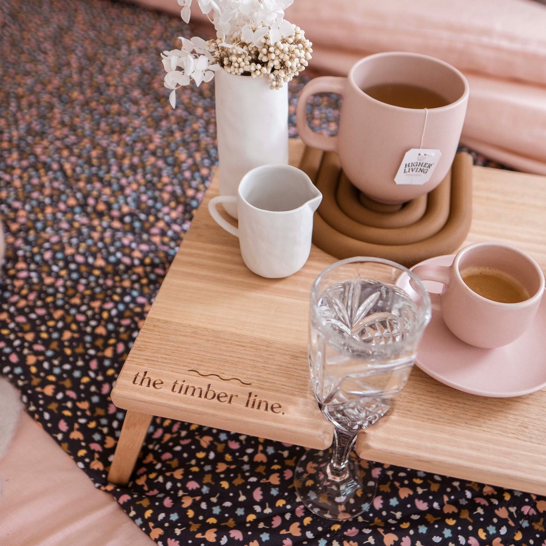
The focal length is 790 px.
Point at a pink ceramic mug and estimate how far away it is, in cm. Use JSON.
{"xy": [389, 124], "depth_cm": 60.7}
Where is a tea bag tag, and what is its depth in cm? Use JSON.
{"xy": [418, 166], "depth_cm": 62.9}
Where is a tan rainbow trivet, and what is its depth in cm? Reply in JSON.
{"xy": [395, 225], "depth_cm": 67.5}
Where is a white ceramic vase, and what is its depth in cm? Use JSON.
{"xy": [248, 127], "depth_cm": 63.1}
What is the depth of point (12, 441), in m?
0.75
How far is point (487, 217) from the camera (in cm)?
70.8
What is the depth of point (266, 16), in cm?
57.0
